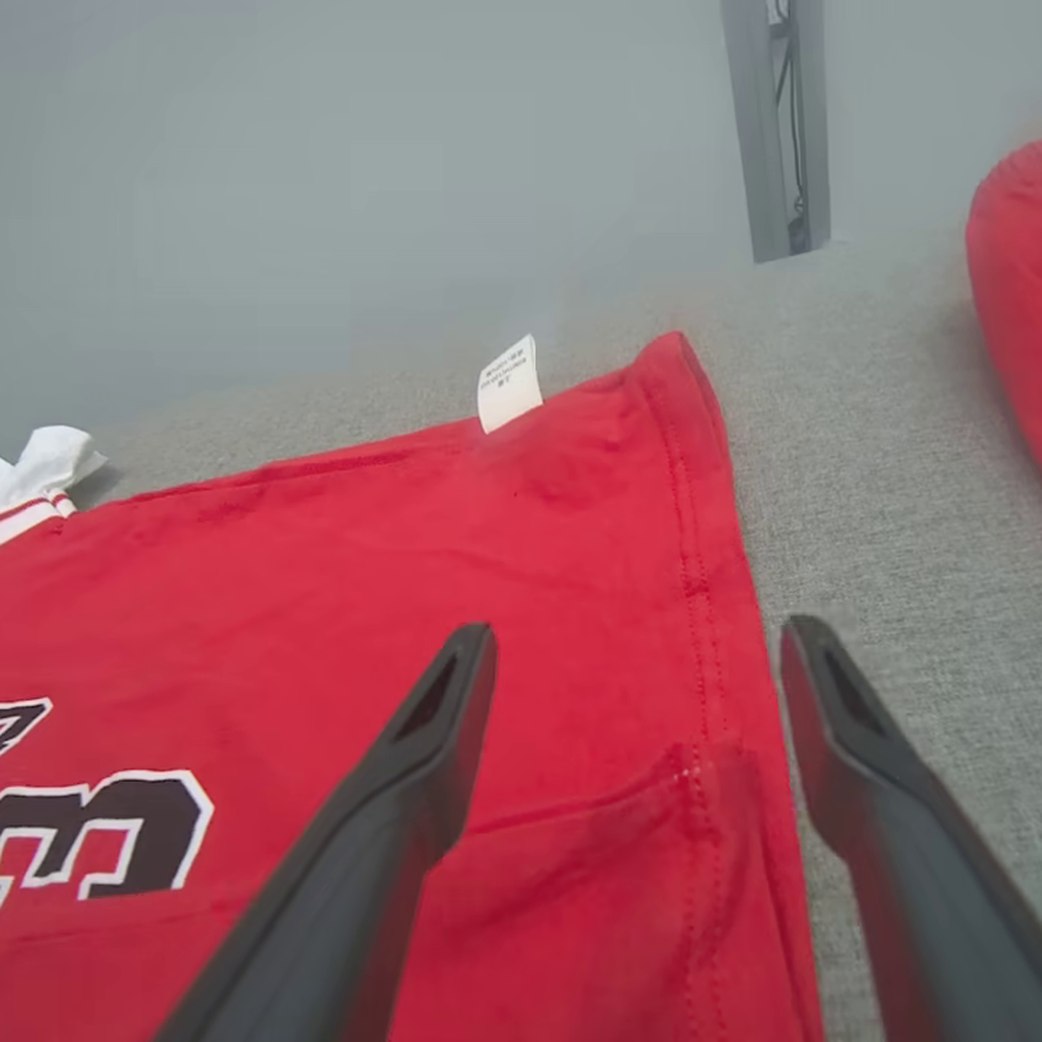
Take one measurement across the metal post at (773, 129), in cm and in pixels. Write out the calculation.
True span ≈ 7.1 cm
Endpoints: (737, 131), (826, 128)
Span in pixels = √((826 − 737)² + (131 − 128)²) = 89 px
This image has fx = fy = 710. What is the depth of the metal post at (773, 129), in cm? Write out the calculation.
Depth = focal length × true span ÷ span in pixels = 710 × 7.1 ÷ 89 = 56.6 cm
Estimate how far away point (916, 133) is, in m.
0.556
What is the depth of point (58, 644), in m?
0.239
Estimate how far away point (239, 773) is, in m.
0.187
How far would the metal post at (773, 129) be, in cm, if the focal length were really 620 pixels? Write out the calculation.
Depth = focal length × true span ÷ span in pixels = 620 × 7.1 ÷ 89 = 49.5 cm
